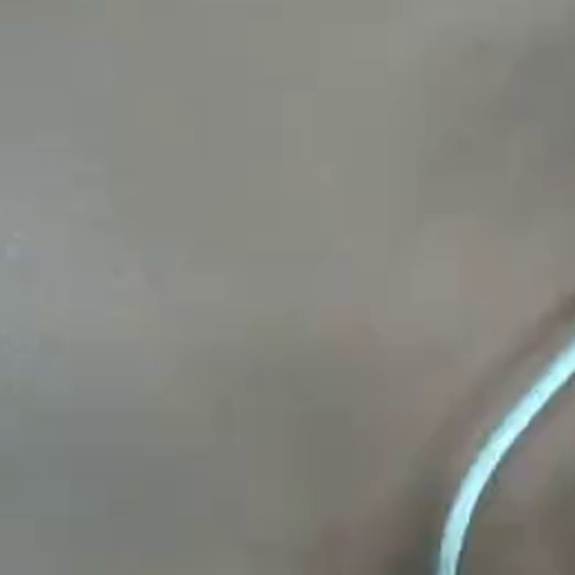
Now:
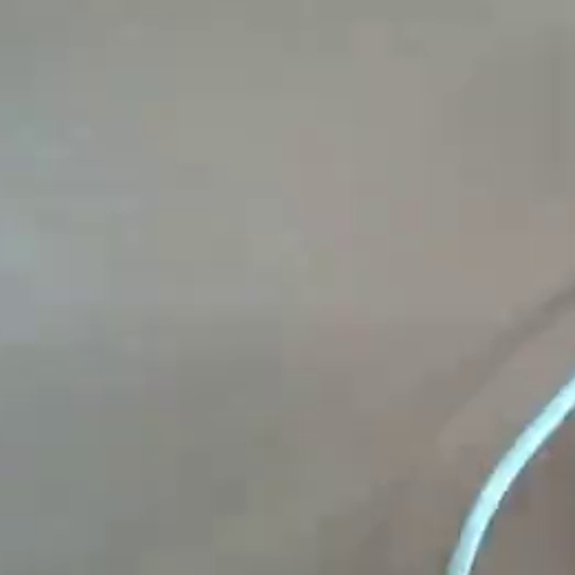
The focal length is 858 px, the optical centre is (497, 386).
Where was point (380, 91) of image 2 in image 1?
[216, 55]
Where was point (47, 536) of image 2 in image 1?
out of view
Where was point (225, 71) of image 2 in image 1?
[11, 31]
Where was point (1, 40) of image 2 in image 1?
out of view
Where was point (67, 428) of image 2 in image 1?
out of view
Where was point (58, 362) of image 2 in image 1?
out of view
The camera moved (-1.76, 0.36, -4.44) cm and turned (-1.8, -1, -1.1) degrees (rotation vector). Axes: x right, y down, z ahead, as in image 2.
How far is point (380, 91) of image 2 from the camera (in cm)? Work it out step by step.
Same point in image 1: (216, 55)
Lens distortion: small
With the camera's turn undone = (216, 55) rotated by (1.8, 1, 1.1) degrees = (236, 20)
Disparity in x = 236 - 380 = -144 px
Pixels from centre = 236 - 497 = -261 px
Depth = (focal length · move right - pixels from centre · move ahead) / disparity = (858 · (-1.76) - (-261) · (-4.44)) / (-144) = (-1510.08 - 1158.84) / (-144) = -2668.92 / (-144) = 18.5 cm
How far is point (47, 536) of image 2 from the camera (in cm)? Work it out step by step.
Same point in image 1: out of view, so can't triangulate
Depth by eye ≈ 20.7 cm
